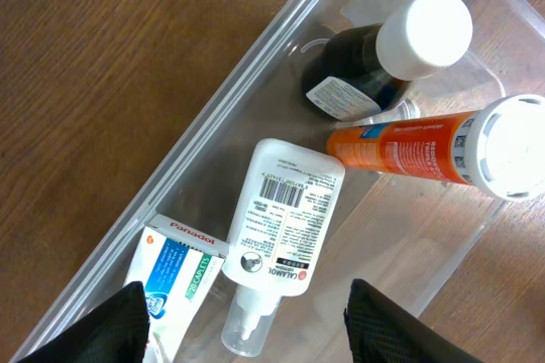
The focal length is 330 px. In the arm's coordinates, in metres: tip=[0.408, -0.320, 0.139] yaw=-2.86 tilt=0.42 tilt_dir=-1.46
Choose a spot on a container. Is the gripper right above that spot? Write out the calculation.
Container: at (409, 222)
Where the gripper would land: (235, 227)
Gap right in the image ≈ 0.137 m
Gap up in the image ≈ -0.003 m
Image right, in the arm's axes = (cos(yaw), sin(yaw)) = (cos(-2.86), sin(-2.86)) = (-0.961, -0.278)
Image up, in the arm's axes = (-sin(yaw), cos(yaw)) = (0.278, -0.961)
Move = gap right · image right + gap up · image up = 0.137 · (-0.961, -0.278) + (-0.003) · (0.278, -0.961) = (-0.132, -0.035) m
Target = tip + move = (0.408, -0.320) + (-0.132, -0.035) = (0.276, -0.355) m
Length of the move = √((-0.132)² + (-0.035)²) = 0.137 m
Lined up (within 0.02 m)? 0.137 ≥ 0.02, so no
